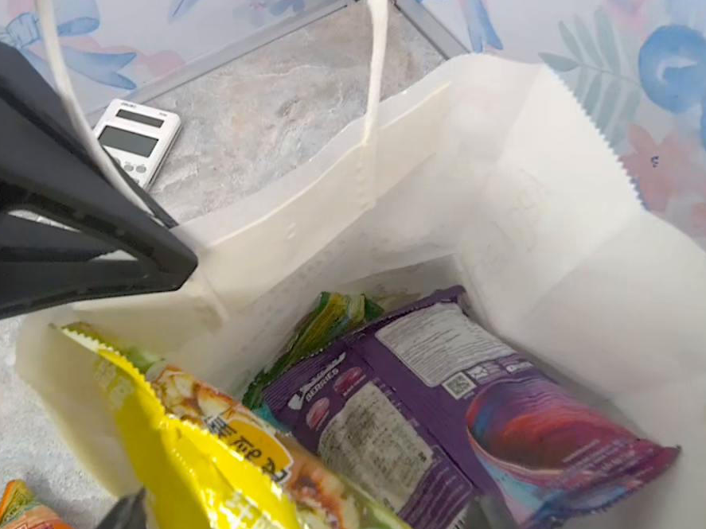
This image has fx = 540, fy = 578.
How far away from the viewer does the point at <320, 79> sit? I need it in centimetres. Digits only.
=> 54.3
Could you estimate how far the point at <278, 192> is from the camera? I need it in centimetres. Digits only.
=> 18.0
How far back from the lens is the point at <303, 5>? I need it in centimetres. Digits only.
=> 63.9
farther from camera: the point at <653, 84> or the point at <61, 320>?
=> point at <653, 84>
Give me the depth of the point at <567, 168>. I need it in centimetres. Digits only.
=> 19.8
From this vantage point, how far off is the point at <590, 422>? I need it in centimetres. Digits only.
=> 24.4
Distance from the point at <653, 84> to the point at <61, 320>? I need it in centimetres. Digits only.
=> 43.9
Give an estimate of the distance between the point at <303, 5> and the point at <320, 79>. I need it in centimetres. Digits only.
=> 15.7
